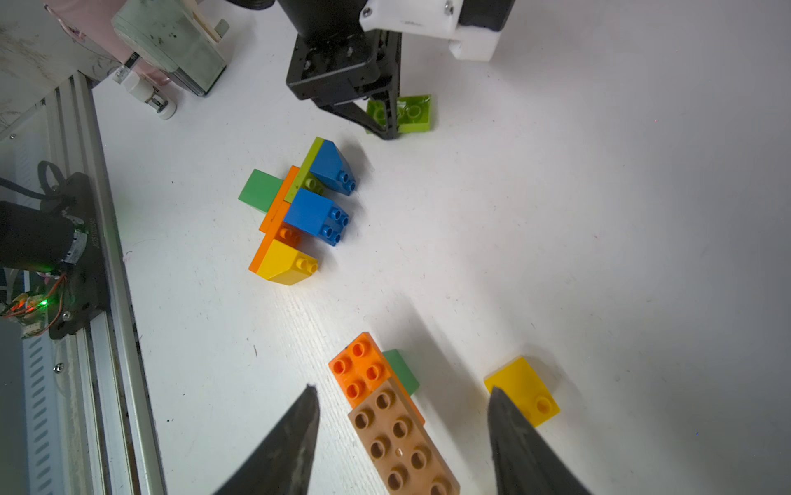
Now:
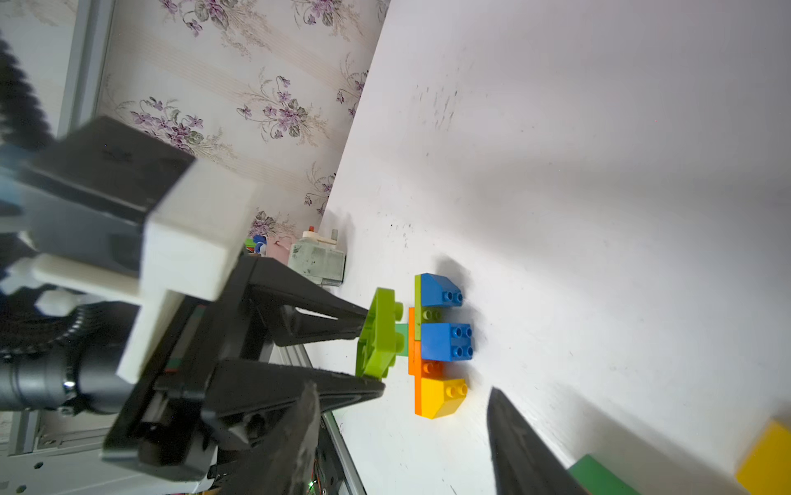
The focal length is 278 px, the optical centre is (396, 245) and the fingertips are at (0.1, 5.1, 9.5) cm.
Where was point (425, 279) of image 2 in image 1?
[327, 148]
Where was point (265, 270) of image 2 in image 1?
out of view
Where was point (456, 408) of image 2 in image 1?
[296, 281]
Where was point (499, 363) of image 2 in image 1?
[359, 259]
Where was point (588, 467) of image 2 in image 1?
[392, 357]
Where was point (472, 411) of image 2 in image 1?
[310, 290]
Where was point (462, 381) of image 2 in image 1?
[314, 261]
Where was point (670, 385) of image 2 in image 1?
[477, 320]
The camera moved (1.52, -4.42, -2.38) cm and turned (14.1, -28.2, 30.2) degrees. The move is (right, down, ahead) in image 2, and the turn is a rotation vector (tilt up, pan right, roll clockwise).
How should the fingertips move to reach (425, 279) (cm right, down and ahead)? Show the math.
Same point in image 1: (327, 148)
Lens distortion: small, but non-square pixels can throw off triangulation
Depth by eye ≈ 28.2 cm
Right of the camera ≈ 3.0 cm
Down from the camera ≈ 3.2 cm
Offset = (right, down, depth) - fingertips = (3.0, 3.2, 28.2) - (0.1, 5.1, 9.5) = (2.9, -1.9, 18.7) cm
Would the fingertips close on that exact spot? no
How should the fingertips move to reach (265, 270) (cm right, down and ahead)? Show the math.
Same point in image 1: out of view, so can't triangulate
Depth by eye ≈ 16.3 cm
Right of the camera ≈ -7.7 cm
Down from the camera ≈ 1.3 cm
Offset = (right, down, depth) - fingertips = (-7.7, 1.3, 16.3) - (0.1, 5.1, 9.5) = (-7.8, -3.8, 6.8) cm
Would the fingertips close on that exact spot? no
